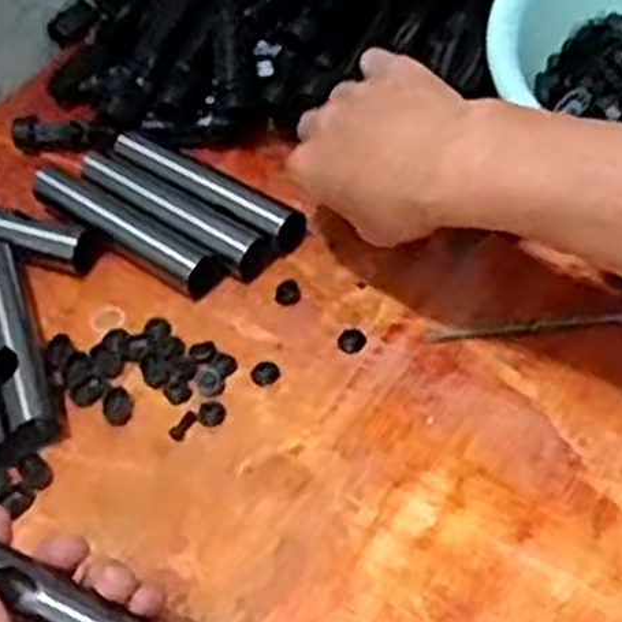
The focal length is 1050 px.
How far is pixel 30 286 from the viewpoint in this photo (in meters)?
0.615

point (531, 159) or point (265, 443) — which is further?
point (265, 443)

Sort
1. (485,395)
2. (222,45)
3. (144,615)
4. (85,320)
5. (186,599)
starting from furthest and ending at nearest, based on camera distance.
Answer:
1. (222,45)
2. (85,320)
3. (485,395)
4. (186,599)
5. (144,615)

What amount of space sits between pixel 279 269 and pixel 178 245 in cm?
5.9

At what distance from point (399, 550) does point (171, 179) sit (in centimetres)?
27.4

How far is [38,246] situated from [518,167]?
0.993 feet

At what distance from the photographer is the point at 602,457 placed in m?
0.499

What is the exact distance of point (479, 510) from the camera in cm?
48.7

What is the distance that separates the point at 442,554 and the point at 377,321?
14.2 cm

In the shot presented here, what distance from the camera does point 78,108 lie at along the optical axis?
701mm

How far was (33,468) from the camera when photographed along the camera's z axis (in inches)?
20.63

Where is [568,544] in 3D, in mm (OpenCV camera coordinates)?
(116, 105, 471)

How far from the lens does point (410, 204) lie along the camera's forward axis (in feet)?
1.547

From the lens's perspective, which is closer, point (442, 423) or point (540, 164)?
point (540, 164)

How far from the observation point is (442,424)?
1.713 feet

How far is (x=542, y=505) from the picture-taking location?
19.12 inches

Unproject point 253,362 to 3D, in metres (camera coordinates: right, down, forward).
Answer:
(-0.031, 0.028, 0.556)

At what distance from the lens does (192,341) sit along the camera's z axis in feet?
1.875

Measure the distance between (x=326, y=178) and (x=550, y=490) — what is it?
0.600 feet

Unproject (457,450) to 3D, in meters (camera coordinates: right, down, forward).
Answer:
(0.071, 0.068, 0.510)

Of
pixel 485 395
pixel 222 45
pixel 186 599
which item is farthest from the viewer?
pixel 222 45

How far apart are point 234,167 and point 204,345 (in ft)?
0.465

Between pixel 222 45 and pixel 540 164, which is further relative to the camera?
pixel 222 45
